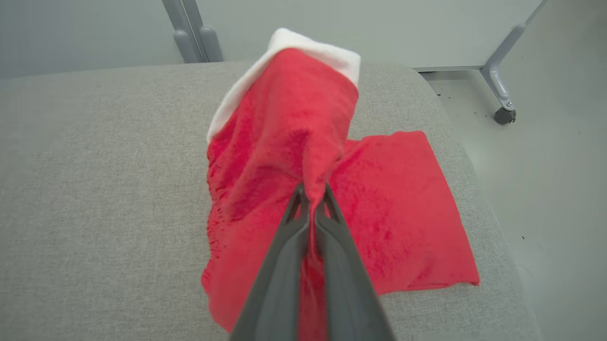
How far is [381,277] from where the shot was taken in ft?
0.65

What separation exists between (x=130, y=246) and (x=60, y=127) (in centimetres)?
18.6

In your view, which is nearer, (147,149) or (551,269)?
(147,149)

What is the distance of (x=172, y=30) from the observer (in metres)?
0.56

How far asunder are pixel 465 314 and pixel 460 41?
2.614ft

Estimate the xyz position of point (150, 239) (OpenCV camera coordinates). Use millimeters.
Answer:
(-141, 64, 212)

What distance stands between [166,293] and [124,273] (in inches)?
1.69

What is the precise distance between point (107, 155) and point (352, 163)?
0.868ft

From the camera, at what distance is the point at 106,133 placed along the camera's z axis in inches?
10.33

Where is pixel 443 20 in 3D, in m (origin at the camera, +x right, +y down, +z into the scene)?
(0.388, -0.416, 0.630)

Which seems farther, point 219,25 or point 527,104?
point 527,104

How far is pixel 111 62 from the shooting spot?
602 mm

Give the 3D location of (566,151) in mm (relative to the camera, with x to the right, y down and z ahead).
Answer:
(927, -65, 778)

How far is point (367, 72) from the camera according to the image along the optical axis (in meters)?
0.35

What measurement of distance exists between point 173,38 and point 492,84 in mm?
1034

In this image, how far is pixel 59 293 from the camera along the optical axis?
18.8cm

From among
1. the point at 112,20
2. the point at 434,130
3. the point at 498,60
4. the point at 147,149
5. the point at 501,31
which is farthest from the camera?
the point at 498,60

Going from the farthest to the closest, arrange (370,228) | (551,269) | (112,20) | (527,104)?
(527,104) > (551,269) > (112,20) > (370,228)

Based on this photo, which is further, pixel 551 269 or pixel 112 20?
pixel 551 269

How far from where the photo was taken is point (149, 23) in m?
0.54

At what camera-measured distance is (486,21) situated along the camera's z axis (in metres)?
0.65

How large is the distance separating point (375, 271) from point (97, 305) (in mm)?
236

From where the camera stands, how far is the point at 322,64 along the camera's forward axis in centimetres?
11.0
